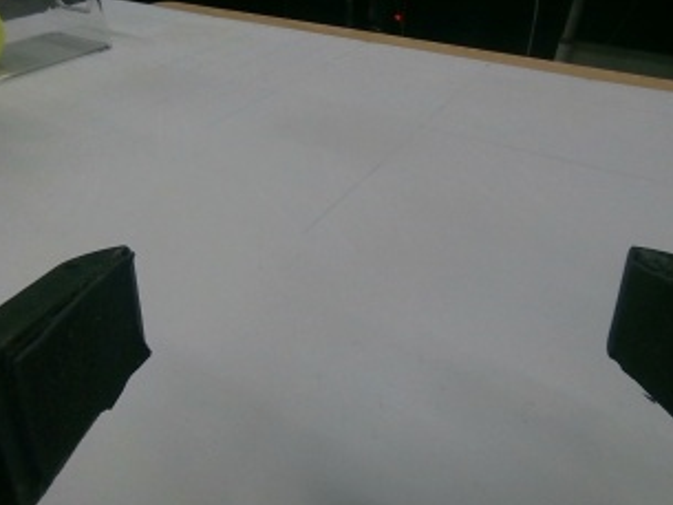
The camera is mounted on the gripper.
Between pixel (546, 433) and pixel (338, 232), the one that comes first in depth is pixel (546, 433).
Between the tray seen at (34, 54) and pixel (261, 334), the one that comes first in depth is pixel (261, 334).
Between pixel (296, 309) and pixel (69, 95), the one that comes first in depth is pixel (296, 309).
Between pixel (151, 219) and pixel (25, 444), the one that comes first in depth is pixel (25, 444).
Straight-line distance, the tray seen at (34, 54) to pixel (261, 334): 37 cm.
Pixel (338, 232) and pixel (151, 219) sit about 9 cm from each other.
distance from pixel (546, 433) to pixel (296, 309) is roughly 9 cm
